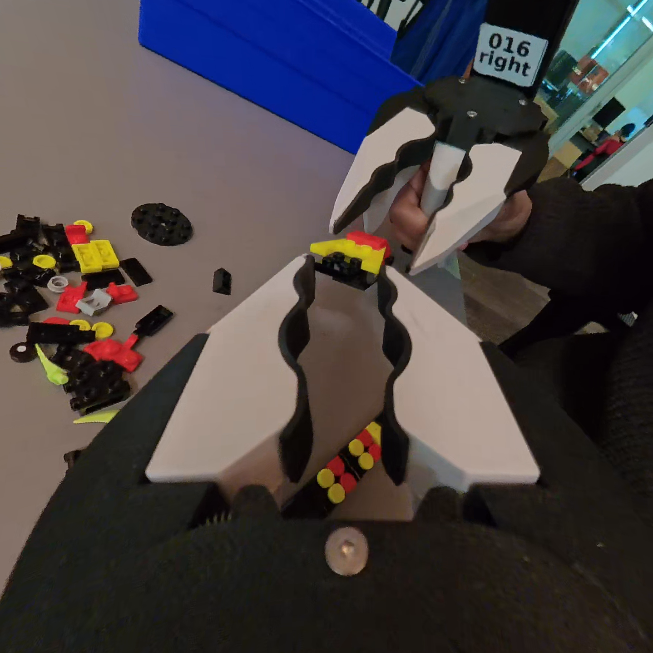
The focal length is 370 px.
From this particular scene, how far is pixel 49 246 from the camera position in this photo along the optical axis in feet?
0.589

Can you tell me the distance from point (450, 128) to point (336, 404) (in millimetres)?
175

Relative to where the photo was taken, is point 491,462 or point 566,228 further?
point 566,228

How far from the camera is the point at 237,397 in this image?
3.18 inches

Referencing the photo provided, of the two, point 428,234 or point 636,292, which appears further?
point 636,292

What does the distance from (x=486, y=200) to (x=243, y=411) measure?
0.151 meters

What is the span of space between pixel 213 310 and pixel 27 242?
0.281 feet

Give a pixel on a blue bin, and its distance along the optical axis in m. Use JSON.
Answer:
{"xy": [257, 21], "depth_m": 0.303}

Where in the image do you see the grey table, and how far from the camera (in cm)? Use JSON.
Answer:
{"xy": [35, 101], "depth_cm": 22.8}

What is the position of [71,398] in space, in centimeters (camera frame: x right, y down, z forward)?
(-9.9, 2.7, 15.3)

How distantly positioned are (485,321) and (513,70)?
5.818ft

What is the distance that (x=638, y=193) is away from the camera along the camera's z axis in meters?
0.319

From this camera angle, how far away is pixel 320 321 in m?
0.242

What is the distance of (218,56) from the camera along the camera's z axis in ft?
1.075

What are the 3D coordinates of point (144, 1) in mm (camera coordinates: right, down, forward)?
(-148, -267, 293)

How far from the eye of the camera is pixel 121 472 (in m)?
0.068

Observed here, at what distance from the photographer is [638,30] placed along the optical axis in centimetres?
376.6

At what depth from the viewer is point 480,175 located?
17.5cm

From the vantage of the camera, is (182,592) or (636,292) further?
(636,292)
